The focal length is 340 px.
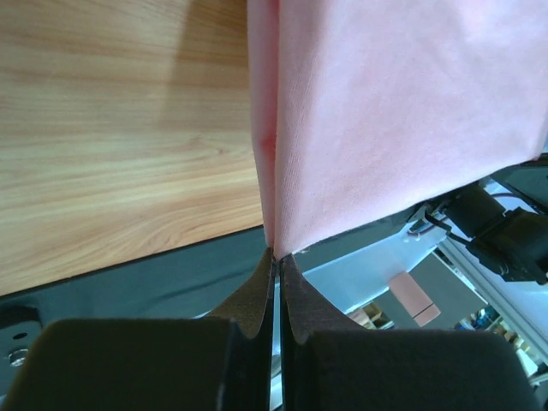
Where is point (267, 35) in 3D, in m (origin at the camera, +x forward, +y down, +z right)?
(0.117, -0.061, -0.004)

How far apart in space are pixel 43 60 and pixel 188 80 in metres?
0.05

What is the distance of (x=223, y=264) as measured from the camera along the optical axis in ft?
0.87

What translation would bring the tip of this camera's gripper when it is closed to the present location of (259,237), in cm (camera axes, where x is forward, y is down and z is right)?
(12.0, 0.3, -1.5)

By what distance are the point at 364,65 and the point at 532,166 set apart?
18.3 centimetres

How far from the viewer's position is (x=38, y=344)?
3.1 centimetres

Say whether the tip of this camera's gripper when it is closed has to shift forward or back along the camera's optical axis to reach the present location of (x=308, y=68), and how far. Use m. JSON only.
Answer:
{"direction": "back", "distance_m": 0.032}

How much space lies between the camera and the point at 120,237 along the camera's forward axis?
18.1cm

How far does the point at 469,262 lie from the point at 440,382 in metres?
0.85

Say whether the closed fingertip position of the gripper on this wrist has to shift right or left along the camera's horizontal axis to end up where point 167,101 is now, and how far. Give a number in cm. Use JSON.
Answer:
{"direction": "left", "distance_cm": 4.4}

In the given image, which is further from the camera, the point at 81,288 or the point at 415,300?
the point at 415,300

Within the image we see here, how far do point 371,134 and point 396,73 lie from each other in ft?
0.09

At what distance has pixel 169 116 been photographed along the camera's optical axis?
0.14 metres

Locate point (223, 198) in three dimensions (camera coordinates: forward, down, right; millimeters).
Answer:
(204, -6, -35)

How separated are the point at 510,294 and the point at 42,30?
0.86 meters

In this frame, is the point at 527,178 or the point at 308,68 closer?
the point at 308,68

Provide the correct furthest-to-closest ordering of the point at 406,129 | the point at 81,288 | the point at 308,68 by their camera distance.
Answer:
1. the point at 81,288
2. the point at 406,129
3. the point at 308,68

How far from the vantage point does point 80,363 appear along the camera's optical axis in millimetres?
30

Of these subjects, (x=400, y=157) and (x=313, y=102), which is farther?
(x=400, y=157)

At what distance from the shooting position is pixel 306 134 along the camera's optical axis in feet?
0.41

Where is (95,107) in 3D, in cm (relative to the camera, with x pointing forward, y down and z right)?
(11.9, -3.6, -6.6)

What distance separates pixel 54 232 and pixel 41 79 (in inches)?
3.06

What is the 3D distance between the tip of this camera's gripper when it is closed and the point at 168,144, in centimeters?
6.9

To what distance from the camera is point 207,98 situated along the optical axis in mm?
142

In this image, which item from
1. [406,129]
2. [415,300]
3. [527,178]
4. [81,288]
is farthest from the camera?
[415,300]

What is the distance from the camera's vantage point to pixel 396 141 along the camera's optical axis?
0.16m

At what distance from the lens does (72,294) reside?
0.633 feet
